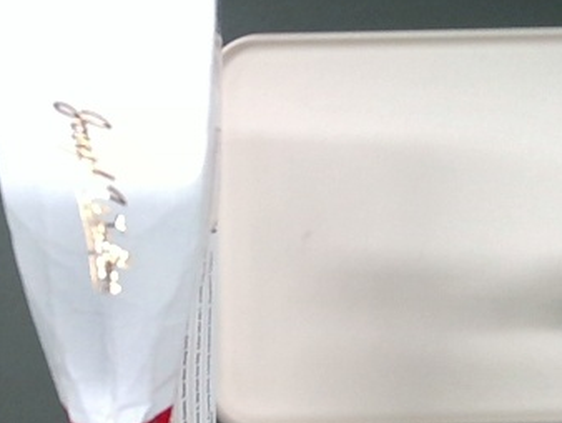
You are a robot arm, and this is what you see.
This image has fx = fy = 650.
<question>Which one is more in the foreground, the cookie box located at (97, 213) or the spot at (468, 62)? Return JSON.</question>
<answer>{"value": "cookie box located at (97, 213)"}</answer>
<question>How far back from the lens is the spot at (499, 385), in metres? Round it. Return JSON.</question>
<answer>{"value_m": 0.48}</answer>
<question>Camera distance of the spot at (97, 34), in metres? Round it. Return JSON.</question>
<answer>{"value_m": 0.10}</answer>
<question>Can you estimate how far the cookie box located at (97, 213) is from the spot at (231, 162), in metres? Round it. Return JSON.</question>
<answer>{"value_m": 0.33}</answer>
<question>Tell me how far into the scene the spot at (363, 338) sits, measured from the camera. Use metres. Round it. Return JSON.</question>
<answer>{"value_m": 0.46}</answer>
<question>As seen in the photo, which lies farther from the camera: the spot at (406, 305) or the spot at (49, 225)? Return JSON.</question>
<answer>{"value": "spot at (406, 305)"}</answer>
